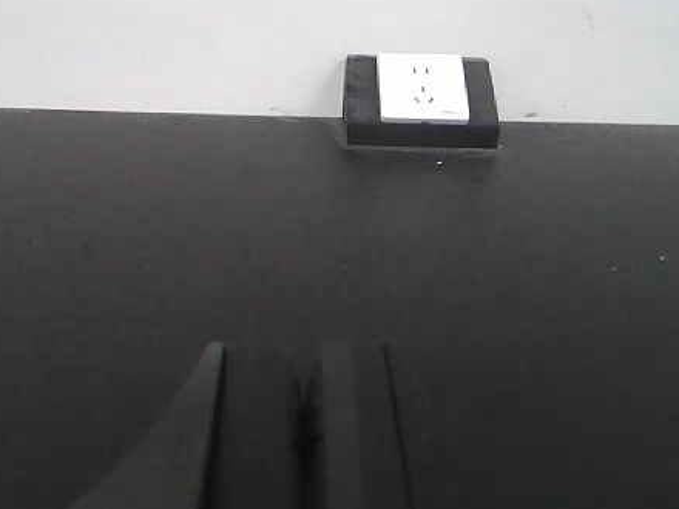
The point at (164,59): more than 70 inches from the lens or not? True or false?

false

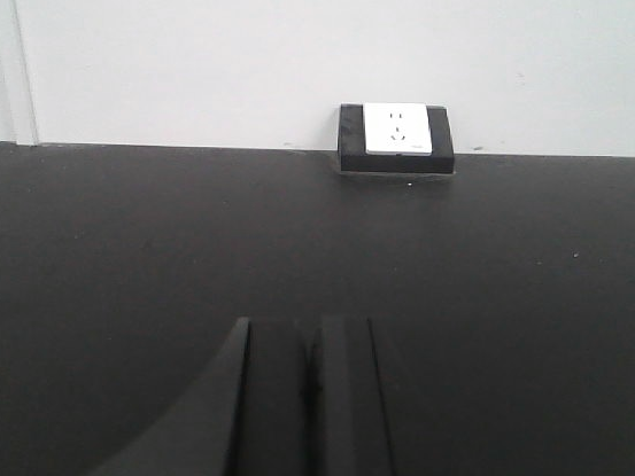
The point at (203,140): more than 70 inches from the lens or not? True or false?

false

